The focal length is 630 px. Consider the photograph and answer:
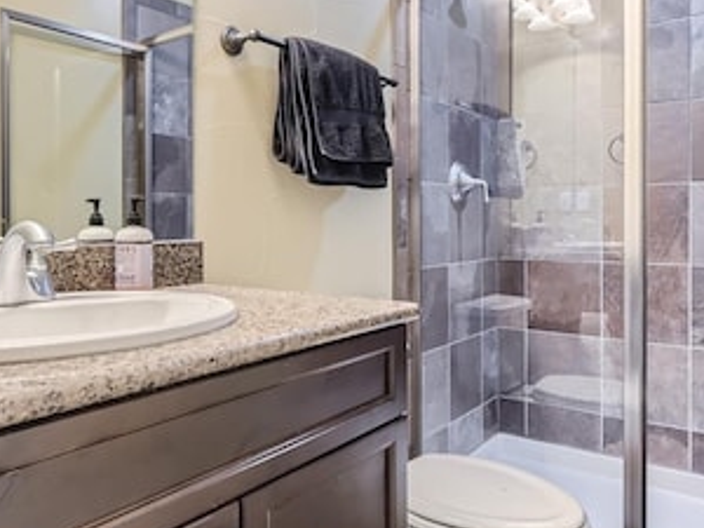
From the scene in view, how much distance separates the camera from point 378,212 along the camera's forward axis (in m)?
1.97

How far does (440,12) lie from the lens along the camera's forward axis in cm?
220

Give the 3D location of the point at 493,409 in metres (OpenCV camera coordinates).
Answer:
(0.58, 0.59, 2.64)

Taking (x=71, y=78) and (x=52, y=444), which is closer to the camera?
(x=52, y=444)

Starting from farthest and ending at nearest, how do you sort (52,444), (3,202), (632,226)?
(632,226), (3,202), (52,444)

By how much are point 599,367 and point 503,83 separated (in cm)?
119

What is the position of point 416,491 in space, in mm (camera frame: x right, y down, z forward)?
(150, 534, 1523)

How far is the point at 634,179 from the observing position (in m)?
1.87

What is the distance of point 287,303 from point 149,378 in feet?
1.64

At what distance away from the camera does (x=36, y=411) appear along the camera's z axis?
0.55 metres

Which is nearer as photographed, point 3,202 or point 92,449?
point 92,449

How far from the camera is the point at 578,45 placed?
2365 millimetres

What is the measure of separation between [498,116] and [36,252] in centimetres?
196

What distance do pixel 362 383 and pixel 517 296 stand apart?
1.78m

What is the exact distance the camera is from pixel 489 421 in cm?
262

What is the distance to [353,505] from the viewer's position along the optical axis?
0.97m

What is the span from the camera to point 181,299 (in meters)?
1.10

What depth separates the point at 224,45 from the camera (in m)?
1.43

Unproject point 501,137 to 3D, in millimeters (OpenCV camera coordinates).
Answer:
(605, -525, 2547)

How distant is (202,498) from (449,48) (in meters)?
1.96

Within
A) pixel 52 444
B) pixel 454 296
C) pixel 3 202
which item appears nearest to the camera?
pixel 52 444

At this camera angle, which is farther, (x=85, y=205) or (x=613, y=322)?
(x=613, y=322)

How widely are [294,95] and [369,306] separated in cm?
64
